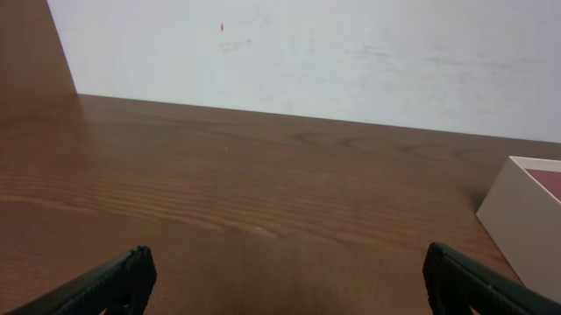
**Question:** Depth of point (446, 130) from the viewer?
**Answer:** Seen from the camera, point (446, 130) lies at a depth of 607 mm.

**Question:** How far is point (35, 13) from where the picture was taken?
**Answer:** Along the camera's viewing axis, point (35, 13) is 546 mm out.

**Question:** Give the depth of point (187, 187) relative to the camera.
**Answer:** The depth of point (187, 187) is 389 mm.

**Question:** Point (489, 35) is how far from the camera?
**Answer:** In camera coordinates, point (489, 35) has a depth of 505 mm.

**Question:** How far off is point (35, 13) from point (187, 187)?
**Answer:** The distance of point (187, 187) from point (35, 13) is about 499 mm.

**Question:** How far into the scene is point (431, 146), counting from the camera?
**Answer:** The z-distance from the camera to point (431, 146) is 540 mm.

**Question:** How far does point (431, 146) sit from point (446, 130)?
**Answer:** The vector from point (446, 130) to point (431, 146) has a length of 102 mm.

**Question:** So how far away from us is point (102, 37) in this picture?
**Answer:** The photo places point (102, 37) at a depth of 589 mm.

